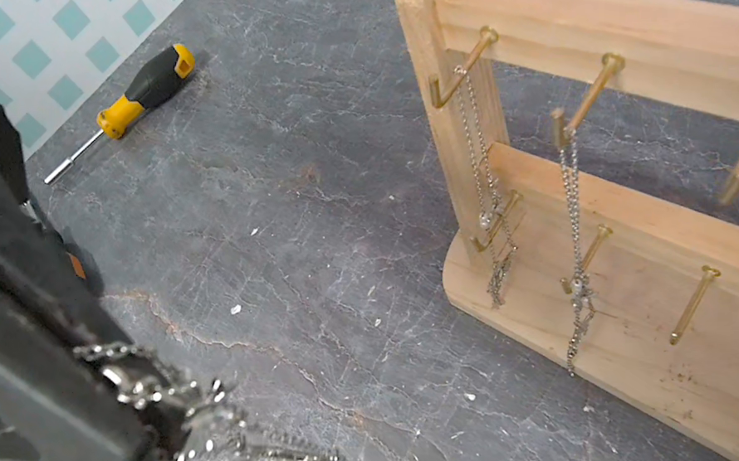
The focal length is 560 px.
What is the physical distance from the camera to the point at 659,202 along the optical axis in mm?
233

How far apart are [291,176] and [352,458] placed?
0.679ft

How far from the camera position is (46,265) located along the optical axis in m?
0.078

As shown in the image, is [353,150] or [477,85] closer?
[477,85]

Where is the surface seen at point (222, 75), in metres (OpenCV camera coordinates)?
(-0.140, -0.134, 0.520)

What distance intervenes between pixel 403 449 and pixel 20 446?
0.826ft

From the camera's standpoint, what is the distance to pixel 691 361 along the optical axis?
27.5 centimetres

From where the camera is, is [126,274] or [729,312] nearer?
[729,312]

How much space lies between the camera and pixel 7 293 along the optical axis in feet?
0.244

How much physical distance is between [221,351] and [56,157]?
319mm

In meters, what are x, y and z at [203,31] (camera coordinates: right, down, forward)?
(-0.170, -0.185, 0.562)

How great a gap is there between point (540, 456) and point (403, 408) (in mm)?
75

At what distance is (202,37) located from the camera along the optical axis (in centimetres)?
55.9

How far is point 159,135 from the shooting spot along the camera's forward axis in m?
0.509

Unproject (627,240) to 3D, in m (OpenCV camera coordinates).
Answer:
(0.105, 0.005, 0.243)

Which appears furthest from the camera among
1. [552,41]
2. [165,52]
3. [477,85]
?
[165,52]

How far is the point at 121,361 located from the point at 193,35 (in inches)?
21.70

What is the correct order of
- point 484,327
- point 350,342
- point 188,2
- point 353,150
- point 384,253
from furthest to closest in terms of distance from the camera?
point 188,2
point 353,150
point 384,253
point 350,342
point 484,327

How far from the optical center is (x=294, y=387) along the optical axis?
0.344m

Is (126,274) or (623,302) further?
(126,274)

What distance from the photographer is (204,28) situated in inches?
22.28

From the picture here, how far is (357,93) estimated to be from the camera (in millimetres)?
450

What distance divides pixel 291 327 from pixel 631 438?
0.663 feet
